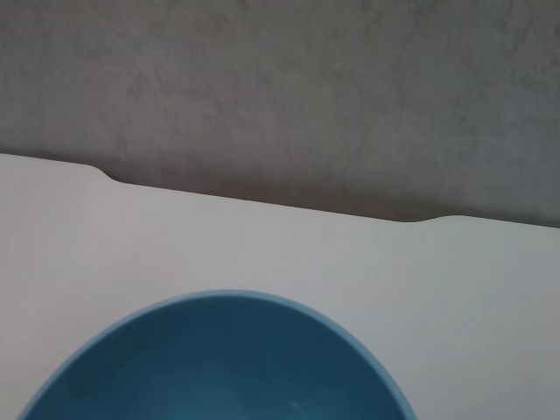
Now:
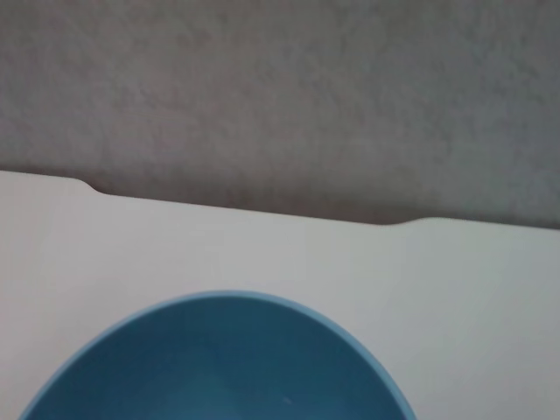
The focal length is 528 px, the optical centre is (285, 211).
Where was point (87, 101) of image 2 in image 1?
[101, 86]
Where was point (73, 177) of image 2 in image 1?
[87, 163]
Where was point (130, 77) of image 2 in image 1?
[145, 63]
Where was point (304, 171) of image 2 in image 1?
[322, 164]
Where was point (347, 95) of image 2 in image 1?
[369, 86]
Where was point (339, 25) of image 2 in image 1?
[362, 13]
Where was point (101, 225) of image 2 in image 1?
[113, 214]
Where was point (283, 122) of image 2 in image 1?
[300, 113]
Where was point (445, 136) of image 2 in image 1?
[470, 131]
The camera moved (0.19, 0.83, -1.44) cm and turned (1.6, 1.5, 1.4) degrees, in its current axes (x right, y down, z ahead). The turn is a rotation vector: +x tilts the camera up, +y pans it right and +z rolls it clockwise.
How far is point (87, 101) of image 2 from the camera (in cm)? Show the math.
In image 1: (101, 86)
Lens distortion: small
Corrected for the turn = (101, 86) rotated by (-1.6, -1.5, -1.4) degrees = (84, 105)
Disparity in y = 105 - 101 = 4 px, too small to triangulate
Estimated depth ≈ 55.9 cm
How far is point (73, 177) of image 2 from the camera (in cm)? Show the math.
In image 1: (87, 163)
Lens distortion: small
Corrected for the turn = (87, 163) rotated by (-1.6, -1.5, -1.4) degrees = (71, 182)
Disparity in y = 182 - 177 = 5 px, too small to triangulate
Estimated depth ≈ 63.2 cm
